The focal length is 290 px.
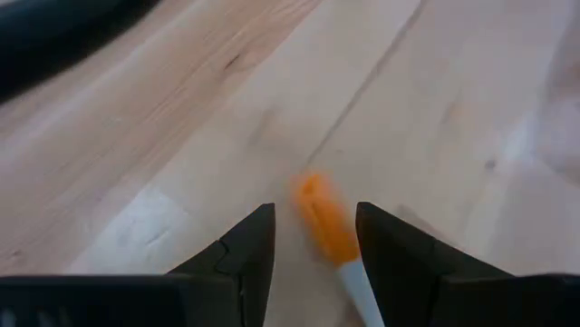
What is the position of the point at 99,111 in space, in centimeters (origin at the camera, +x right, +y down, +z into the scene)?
(-7.4, -2.1, 11.2)

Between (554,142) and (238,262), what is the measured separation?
0.196 m

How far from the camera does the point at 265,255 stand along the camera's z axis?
83mm

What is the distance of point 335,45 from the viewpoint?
150 millimetres

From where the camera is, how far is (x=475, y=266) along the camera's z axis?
62 millimetres

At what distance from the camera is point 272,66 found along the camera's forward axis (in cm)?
13.7

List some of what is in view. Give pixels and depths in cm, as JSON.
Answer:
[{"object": "orange-capped marker", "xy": [328, 222], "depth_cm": 11.9}]

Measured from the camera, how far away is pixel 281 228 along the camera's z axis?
115mm

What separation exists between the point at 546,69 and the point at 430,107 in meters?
0.103

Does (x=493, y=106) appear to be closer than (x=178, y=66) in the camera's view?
No

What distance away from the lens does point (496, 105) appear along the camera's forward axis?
0.541 feet

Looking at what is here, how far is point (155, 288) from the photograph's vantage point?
1.39 inches

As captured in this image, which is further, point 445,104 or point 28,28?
point 445,104

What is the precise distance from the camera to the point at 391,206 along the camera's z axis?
0.129 m

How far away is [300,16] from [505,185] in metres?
0.136

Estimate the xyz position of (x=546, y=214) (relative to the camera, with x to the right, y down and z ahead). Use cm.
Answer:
(13.1, 2.5, 14.9)

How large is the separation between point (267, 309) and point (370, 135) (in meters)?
0.086
